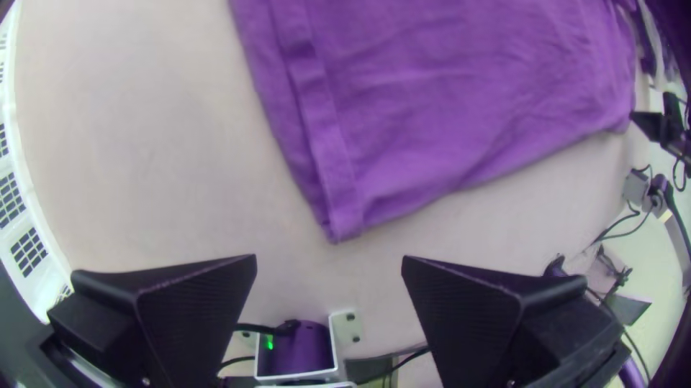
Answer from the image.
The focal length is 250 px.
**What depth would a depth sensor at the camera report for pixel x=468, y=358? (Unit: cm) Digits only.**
5.6

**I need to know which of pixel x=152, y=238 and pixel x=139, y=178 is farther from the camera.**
pixel x=152, y=238

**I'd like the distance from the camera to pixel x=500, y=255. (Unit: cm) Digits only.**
20.0

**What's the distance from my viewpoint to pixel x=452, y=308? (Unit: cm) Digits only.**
6.8

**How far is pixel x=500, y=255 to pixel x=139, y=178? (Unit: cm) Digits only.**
31.5

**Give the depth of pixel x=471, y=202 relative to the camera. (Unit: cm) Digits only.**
16.8

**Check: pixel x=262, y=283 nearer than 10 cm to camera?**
No.

